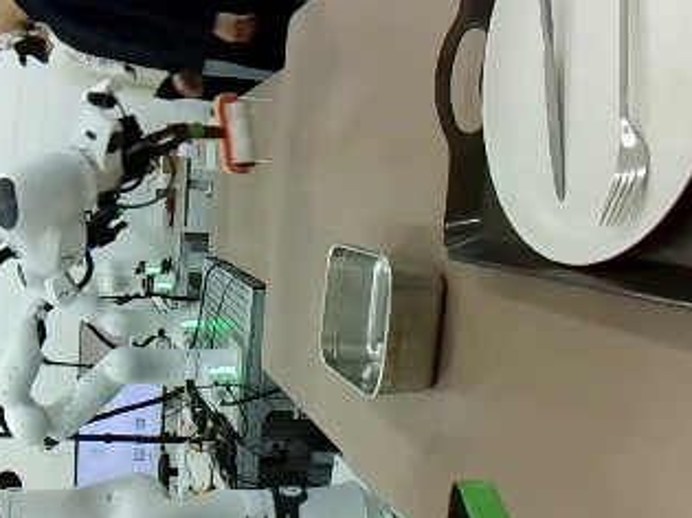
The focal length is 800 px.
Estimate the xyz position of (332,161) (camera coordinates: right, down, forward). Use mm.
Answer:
(-16, -128, 1041)

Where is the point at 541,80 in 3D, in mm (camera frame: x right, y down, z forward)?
(137, -124, 535)

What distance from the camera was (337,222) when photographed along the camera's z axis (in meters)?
1.007

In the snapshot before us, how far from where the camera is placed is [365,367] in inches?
31.08

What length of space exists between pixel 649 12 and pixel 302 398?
2.544 ft

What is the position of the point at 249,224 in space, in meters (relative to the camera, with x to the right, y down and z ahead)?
(-0.303, -0.108, 2.496)

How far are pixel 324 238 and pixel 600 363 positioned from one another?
23.62 inches

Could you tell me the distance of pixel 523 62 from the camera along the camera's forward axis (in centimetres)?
55.1

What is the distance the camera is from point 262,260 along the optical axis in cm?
230.1

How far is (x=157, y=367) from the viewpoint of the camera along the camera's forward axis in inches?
91.12

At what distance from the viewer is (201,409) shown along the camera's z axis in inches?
96.66

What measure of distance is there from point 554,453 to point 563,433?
17 mm

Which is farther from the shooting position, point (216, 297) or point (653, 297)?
point (216, 297)

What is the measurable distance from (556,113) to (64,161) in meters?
0.693

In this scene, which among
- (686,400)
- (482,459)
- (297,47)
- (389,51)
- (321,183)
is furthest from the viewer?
(297,47)

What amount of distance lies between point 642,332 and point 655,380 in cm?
3.0

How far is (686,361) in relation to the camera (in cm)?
40.7

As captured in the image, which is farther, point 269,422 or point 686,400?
point 269,422

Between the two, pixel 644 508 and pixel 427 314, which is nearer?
pixel 644 508

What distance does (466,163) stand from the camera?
24.81 inches

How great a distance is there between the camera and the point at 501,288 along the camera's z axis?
60.3 cm

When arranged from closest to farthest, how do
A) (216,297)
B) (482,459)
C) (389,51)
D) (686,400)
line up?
(686,400)
(482,459)
(389,51)
(216,297)

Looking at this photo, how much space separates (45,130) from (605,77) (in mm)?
4118
